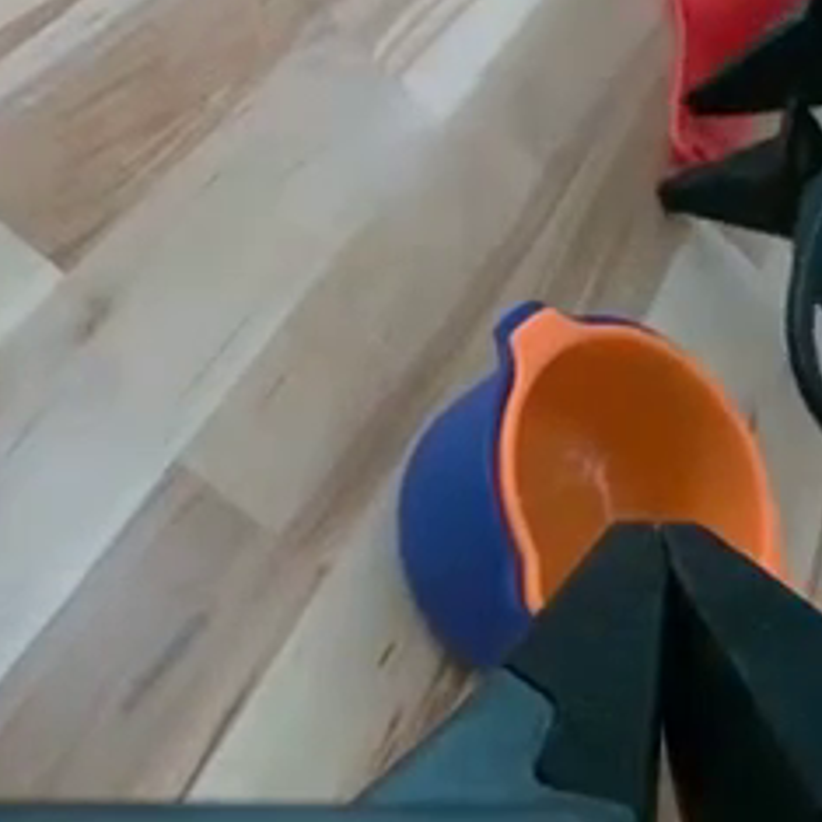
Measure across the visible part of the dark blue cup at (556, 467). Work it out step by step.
True size ≈ 8.9 cm
Edge pixels: (396, 522), (734, 408)
Size in pixels = √((734 - 396)² + (522 - 408)²) = 357 px
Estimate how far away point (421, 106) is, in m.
0.34
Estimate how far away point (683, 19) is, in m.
0.43
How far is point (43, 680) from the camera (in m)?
0.22
